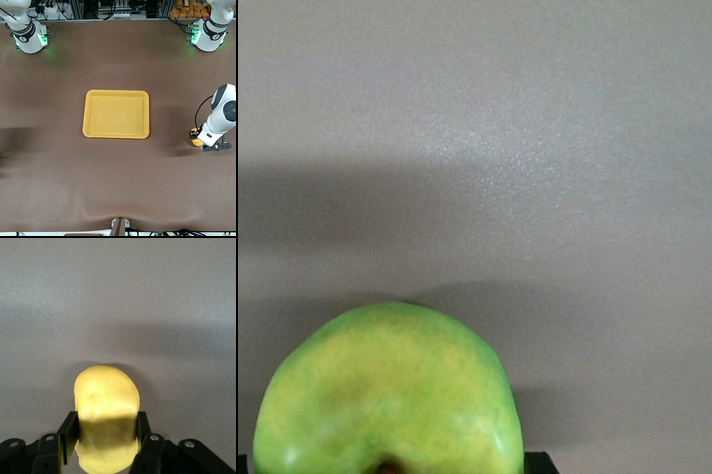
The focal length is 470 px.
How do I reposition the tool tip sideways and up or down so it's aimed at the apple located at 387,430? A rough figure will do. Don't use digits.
right zero centimetres, up three centimetres

